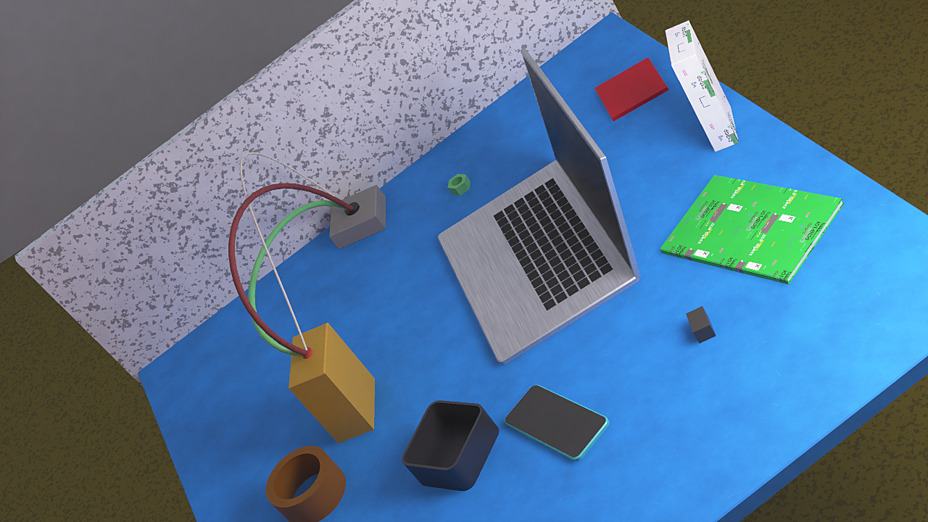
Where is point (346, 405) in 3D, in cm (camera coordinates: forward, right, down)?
(195.5, -16.7, 20.5)

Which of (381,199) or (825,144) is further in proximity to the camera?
(825,144)

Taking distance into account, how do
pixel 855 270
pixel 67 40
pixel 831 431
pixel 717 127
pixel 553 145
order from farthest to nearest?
pixel 67 40, pixel 553 145, pixel 717 127, pixel 855 270, pixel 831 431

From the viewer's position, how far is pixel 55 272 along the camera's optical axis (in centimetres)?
223.9

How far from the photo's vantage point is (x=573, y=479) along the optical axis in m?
1.750

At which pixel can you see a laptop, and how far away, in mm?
(544, 239), 2077 mm

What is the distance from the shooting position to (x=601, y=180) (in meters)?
1.860

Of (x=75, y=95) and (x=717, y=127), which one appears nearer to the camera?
(x=717, y=127)

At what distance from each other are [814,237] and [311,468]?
2.534 ft

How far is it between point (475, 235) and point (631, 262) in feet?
1.104

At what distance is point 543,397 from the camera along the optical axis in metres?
1.861

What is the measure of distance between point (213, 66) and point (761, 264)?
288.7cm

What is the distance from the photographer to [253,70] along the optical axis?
4.432 meters

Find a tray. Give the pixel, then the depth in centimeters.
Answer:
(451, 445), 189.2 centimeters

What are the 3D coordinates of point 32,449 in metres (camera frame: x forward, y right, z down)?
(3.738, -1.165, 0.509)

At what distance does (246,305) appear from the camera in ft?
6.012

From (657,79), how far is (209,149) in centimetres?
73.4

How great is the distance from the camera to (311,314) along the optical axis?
2.257 metres

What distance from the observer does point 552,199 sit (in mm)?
2136
